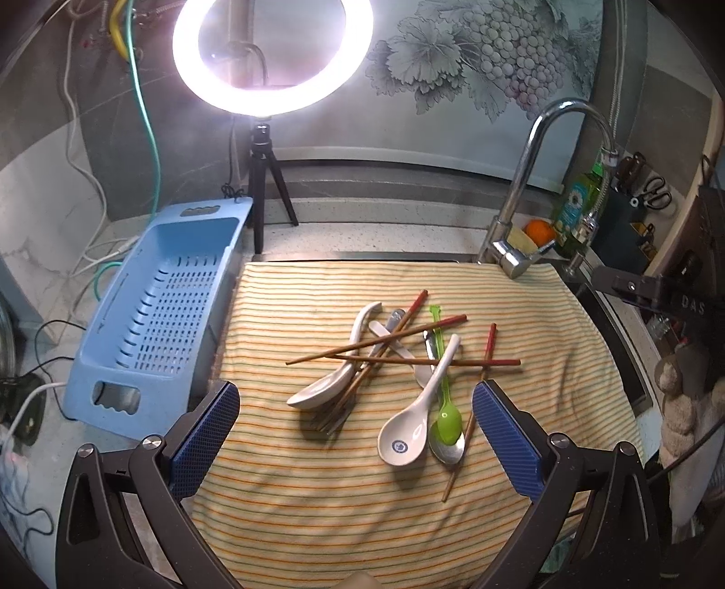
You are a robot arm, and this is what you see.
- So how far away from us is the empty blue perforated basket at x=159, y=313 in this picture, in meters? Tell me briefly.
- Estimated at 0.331 m.
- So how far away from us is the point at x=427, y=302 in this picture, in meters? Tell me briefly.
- Estimated at 0.348 m.
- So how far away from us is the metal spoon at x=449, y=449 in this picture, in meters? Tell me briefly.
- Estimated at 0.223 m.
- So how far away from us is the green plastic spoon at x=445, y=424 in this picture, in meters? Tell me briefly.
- Estimated at 0.237 m.
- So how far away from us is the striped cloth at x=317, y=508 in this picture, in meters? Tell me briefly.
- Estimated at 0.181 m.
